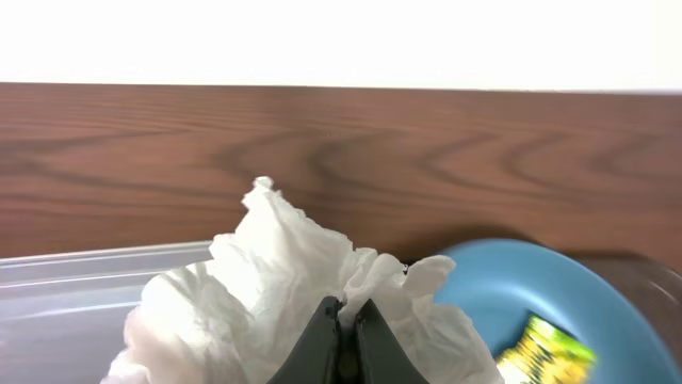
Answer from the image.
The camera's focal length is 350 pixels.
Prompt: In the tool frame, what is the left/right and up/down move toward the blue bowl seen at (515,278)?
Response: You'd move 0.136 m right and 0.108 m down.

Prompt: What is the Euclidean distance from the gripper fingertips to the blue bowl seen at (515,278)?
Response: It's 0.225 m.

